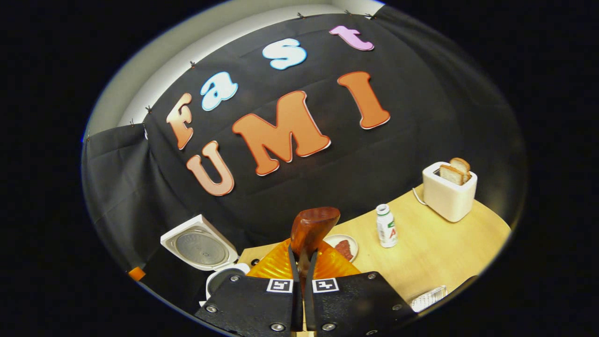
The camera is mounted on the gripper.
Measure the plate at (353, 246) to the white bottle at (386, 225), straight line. Somewhere around 186 mm.
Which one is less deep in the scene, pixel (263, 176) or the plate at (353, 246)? The closer one is the plate at (353, 246).
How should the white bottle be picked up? Grip it gently around the sides of its body and keep it upright as you lift it.
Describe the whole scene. A gripper holds a brown wooden utensil over a light wooden table with a white toaster, a white bottle and a plate of reddish-brown food. A white appliance with its lid open stands on the left. Behind the table, a black curtain carries large colourful letters spelling "Fast UMI".
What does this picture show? It shows a fisheye view of a gripper holding a wooden utensil at a table set with kitchen items, in front of a black curtain with large letters on it.
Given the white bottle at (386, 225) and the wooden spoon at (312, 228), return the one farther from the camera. The white bottle, I'd say.
